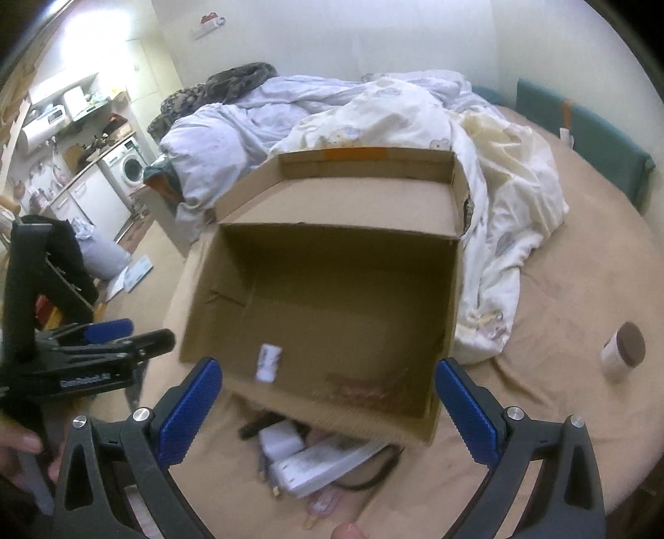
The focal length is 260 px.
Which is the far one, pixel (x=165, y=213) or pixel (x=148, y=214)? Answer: Pixel (x=148, y=214).
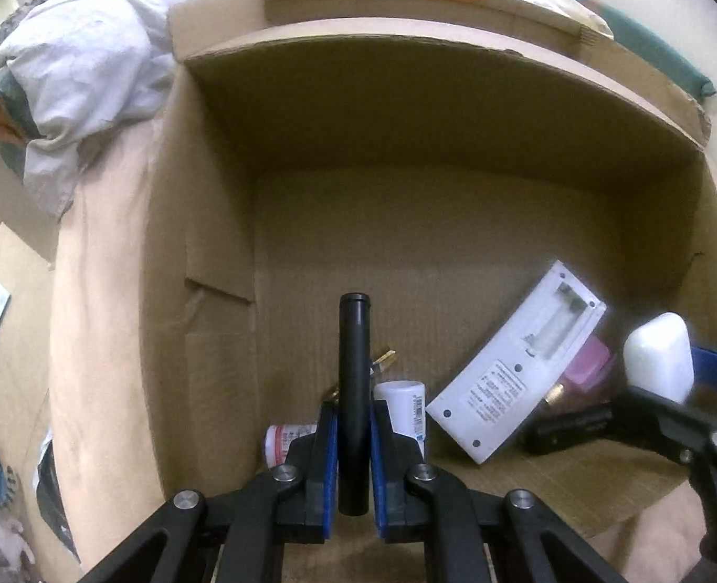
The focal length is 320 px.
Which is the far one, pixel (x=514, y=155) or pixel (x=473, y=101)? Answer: Pixel (x=514, y=155).
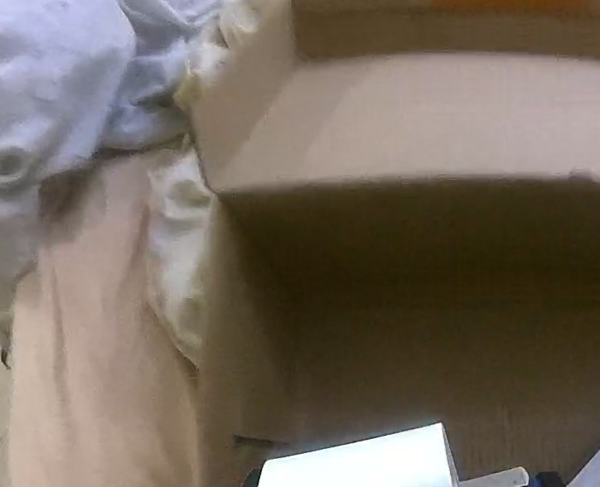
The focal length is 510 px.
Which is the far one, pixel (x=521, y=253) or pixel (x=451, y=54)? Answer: Pixel (x=451, y=54).
